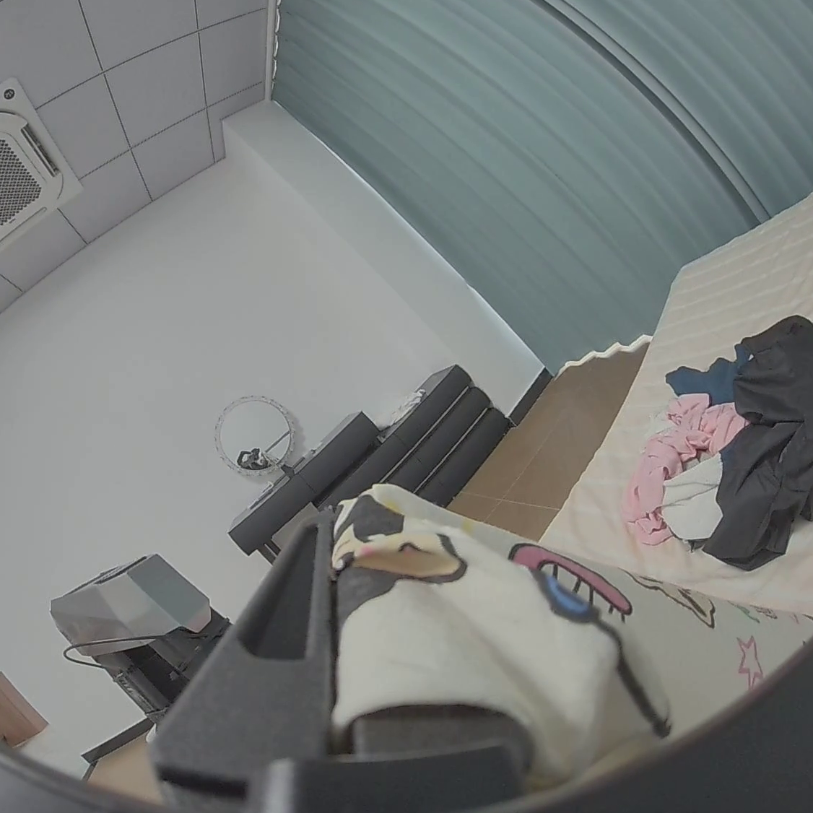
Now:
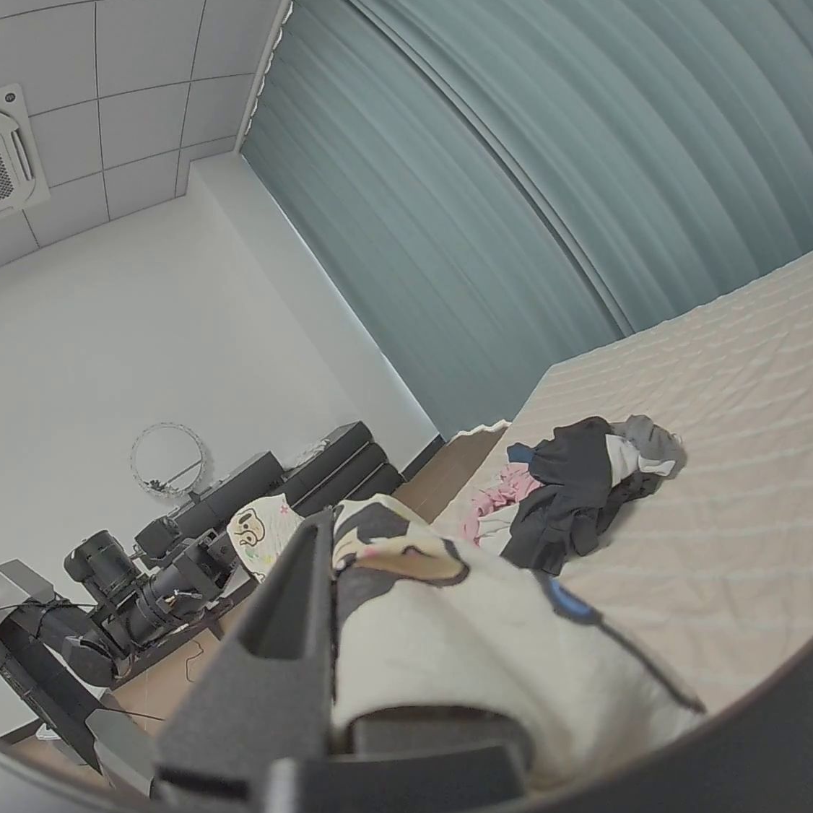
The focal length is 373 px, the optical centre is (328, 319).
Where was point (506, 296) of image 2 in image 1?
[609, 192]
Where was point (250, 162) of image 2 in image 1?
[286, 107]
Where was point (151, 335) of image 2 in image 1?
[216, 308]
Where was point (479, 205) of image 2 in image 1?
[559, 86]
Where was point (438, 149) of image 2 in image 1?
[496, 31]
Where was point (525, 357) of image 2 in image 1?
[641, 264]
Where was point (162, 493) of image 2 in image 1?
[253, 471]
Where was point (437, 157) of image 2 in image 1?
[496, 41]
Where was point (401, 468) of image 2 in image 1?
[507, 412]
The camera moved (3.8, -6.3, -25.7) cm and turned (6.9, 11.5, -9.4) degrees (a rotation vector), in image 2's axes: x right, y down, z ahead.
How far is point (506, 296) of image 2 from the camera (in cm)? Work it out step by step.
Same point in image 1: (609, 192)
Lens distortion: too large to triangulate
Depth ≈ 180.4 cm
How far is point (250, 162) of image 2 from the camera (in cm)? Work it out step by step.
Same point in image 1: (286, 107)
Lens distortion: too large to triangulate
Depth ≈ 297.0 cm
